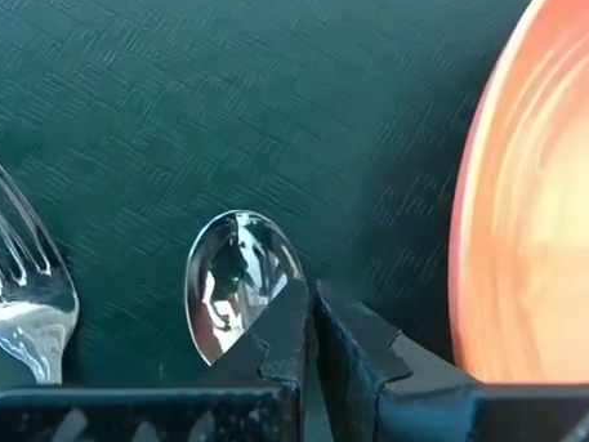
Report the depth value at the spoon at pixel (231, 278). Answer: 5.2 inches.
Give me the difference in range between the point at (552, 304) and the point at (30, 338), the first being farther. Answer: That's about 1.2 inches.
The point at (425, 17) — depth? Answer: 6.2 inches from the camera.
Which is the closer of the two, the point at (401, 364) or the point at (259, 84)? Answer: The nearer one is the point at (401, 364).
